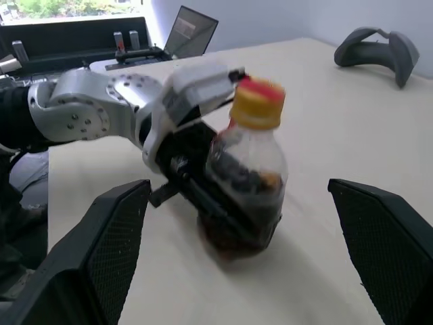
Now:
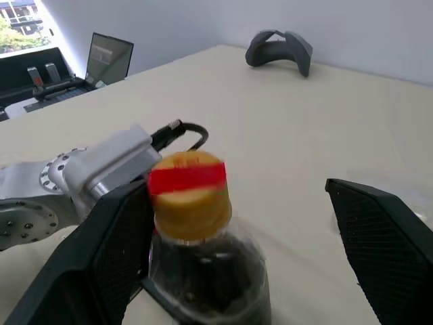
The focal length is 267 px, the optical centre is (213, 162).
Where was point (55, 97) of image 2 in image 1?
[133, 62]
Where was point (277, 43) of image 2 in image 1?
[375, 45]
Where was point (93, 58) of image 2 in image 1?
[175, 30]
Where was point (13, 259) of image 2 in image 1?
[73, 198]
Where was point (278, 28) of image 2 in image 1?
[381, 27]
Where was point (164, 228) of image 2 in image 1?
moved
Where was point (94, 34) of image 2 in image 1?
[182, 7]
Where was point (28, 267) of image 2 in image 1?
[84, 209]
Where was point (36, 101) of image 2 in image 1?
[117, 63]
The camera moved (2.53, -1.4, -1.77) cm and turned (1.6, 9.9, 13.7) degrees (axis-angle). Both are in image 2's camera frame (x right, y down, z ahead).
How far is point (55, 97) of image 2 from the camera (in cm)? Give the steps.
Match in image 1: (133, 62)
Lens distortion: small
With the camera's turn undone = (133, 62) rotated by (-1.6, -9.9, -13.7) degrees = (58, 92)
Parallax in y = 92 − 97 = -5 px, too small to triangulate
Depth by eye ≈ 91.4 cm
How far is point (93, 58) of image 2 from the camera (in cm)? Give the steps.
Match in image 1: (175, 30)
Lens distortion: small
With the camera's turn undone = (175, 30) rotated by (-1.6, -9.9, -13.7) degrees = (96, 51)
Parallax in y = 51 − 58 = -7 px, too small to triangulate
Depth by eye ≈ 91.5 cm
